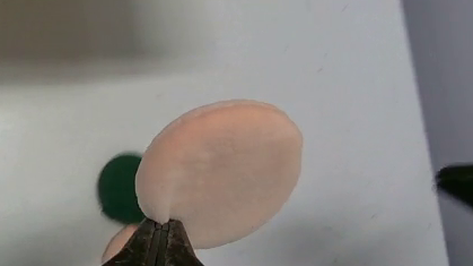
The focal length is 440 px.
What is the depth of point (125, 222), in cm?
31.3
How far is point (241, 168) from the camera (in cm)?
14.5
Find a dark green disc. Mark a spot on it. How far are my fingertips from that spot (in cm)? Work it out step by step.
Where the fingertips would meet: at (162, 229), depth ≈ 14.9 cm
Dark green disc: at (121, 188), depth ≈ 31.0 cm
Forward = object depth - fingertip depth = 31.0 - 14.9 = 16.1 cm
Right of the fingertips ≈ -3.5 cm
Down from the fingertips ≈ -1.1 cm
Straight-line distance = √(forward² + right² + down²) = √(16.1² + (-3.5)² + (-1.1)²) = 16.5 cm
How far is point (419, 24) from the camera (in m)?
0.597
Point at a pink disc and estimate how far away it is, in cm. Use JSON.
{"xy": [221, 174], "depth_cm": 14.4}
